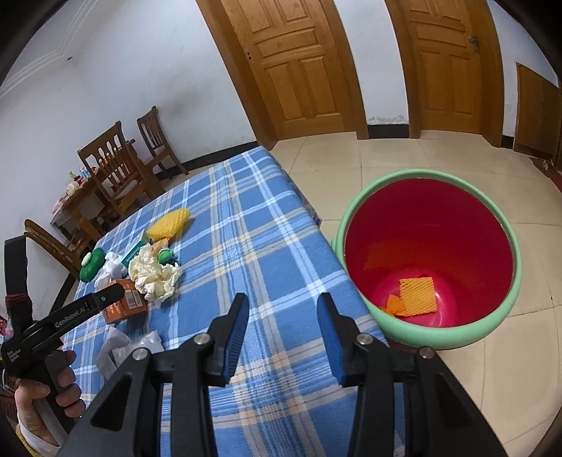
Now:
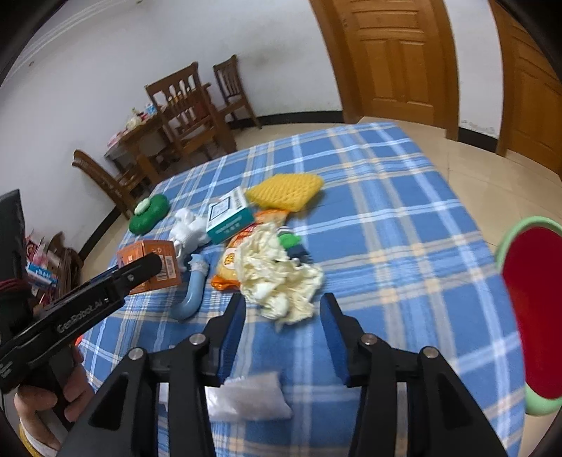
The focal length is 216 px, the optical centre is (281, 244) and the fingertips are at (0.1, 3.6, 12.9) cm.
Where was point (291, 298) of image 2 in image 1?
[162, 286]
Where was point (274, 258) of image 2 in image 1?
[147, 262]
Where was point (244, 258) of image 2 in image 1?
[133, 266]
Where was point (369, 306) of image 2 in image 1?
[207, 281]
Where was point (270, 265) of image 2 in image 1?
[146, 267]
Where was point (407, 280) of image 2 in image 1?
[233, 258]
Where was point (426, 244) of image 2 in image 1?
[251, 231]
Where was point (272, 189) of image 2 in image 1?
[159, 225]
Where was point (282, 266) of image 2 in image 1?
[153, 266]
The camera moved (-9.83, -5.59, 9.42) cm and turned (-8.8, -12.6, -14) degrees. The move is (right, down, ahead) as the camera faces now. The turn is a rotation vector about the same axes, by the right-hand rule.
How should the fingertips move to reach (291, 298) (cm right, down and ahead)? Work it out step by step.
In image 1: (162, 286)
Lens distortion: too large to triangulate
Estimated depth ≈ 14.9 cm
Right of the camera = (x - centre x) * depth / focal length = (291 - 281) * 14.9 / 216 = 0.7 cm
Down from the camera = (y - centre y) * depth / focal length = (298 - 244) * 14.9 / 216 = 3.7 cm
From the fingertips = (right, down, depth) - fingertips = (0.7, 3.7, 14.9) - (0.1, 3.6, 12.9) = (0.6, 0.1, 2.0) cm
Between the fingers? no
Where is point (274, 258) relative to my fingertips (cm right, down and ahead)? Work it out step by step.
In image 1: (147, 262)
Lens distortion: too large to triangulate
Estimated depth ≈ 14.8 cm
Right of the camera = (x - centre x) * depth / focal length = (274 - 281) * 14.8 / 216 = -0.5 cm
Down from the camera = (y - centre y) * depth / focal length = (258 - 244) * 14.8 / 216 = 1.0 cm
From the fingertips = (right, down, depth) - fingertips = (-0.5, 1.0, 14.8) - (0.1, 3.6, 12.9) = (-0.6, -2.6, 1.9) cm
Between the fingers? no
